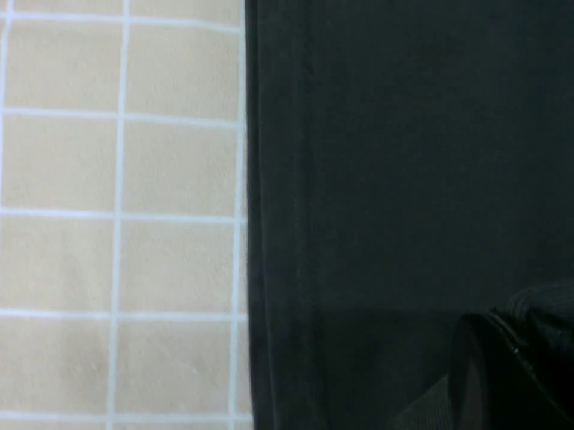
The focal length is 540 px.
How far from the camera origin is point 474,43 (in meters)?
0.230

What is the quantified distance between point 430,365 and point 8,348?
16.7 centimetres

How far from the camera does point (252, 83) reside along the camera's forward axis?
0.224 meters

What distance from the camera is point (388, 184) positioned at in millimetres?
223

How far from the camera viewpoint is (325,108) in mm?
225

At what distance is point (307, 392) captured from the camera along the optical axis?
21.4 cm

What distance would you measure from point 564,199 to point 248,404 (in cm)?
15.6

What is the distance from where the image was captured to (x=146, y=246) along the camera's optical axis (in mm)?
220

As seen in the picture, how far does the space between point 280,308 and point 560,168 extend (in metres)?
0.131

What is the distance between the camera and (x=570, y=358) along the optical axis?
0.096 meters

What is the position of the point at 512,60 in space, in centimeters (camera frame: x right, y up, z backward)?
(9.6, 6.6, -22.9)

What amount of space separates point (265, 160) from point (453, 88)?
0.281 ft

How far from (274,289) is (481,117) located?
0.371ft

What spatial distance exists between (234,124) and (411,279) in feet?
0.317

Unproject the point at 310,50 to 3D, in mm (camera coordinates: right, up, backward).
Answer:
(10, 69, -226)

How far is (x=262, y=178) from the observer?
0.724 ft

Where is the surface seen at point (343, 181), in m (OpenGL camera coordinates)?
(0.023, 0.014, -0.222)

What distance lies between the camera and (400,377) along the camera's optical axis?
21.6 centimetres
